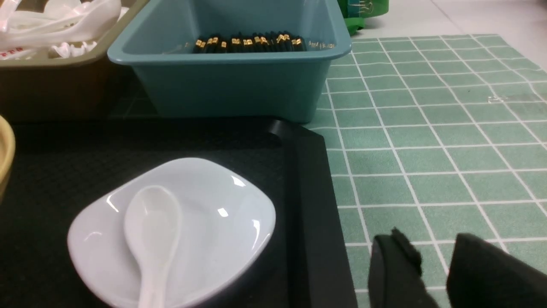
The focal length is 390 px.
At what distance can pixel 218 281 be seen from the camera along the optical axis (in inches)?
9.22

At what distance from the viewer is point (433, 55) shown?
1.648 ft

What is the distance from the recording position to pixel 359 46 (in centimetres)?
53.3

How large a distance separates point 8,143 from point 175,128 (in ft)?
0.501

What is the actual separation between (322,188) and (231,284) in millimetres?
97

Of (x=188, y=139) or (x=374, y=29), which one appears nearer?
(x=188, y=139)

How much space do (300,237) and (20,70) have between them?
0.303 metres

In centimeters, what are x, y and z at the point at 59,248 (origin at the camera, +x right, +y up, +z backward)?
(-16.1, -6.3, -28.4)

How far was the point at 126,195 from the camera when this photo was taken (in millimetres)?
293

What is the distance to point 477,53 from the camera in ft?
1.646

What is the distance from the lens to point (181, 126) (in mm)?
390

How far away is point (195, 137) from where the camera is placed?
15.06 inches

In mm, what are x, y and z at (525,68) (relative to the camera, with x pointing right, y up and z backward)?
(293, 112, -467)

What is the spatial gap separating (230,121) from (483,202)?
0.237m

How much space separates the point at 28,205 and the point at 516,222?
0.382 metres

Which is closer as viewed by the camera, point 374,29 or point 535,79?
point 535,79

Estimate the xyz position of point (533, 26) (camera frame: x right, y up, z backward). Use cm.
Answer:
(36.5, 19.4, -56.1)

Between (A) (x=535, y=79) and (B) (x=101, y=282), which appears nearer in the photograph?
(B) (x=101, y=282)

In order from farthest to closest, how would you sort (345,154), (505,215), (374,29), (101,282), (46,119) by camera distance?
(374,29)
(46,119)
(345,154)
(505,215)
(101,282)

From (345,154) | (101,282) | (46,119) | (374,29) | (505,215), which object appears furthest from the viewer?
(374,29)

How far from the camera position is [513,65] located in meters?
0.472

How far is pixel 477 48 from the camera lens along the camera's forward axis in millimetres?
513

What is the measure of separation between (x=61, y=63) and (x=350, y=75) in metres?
0.307
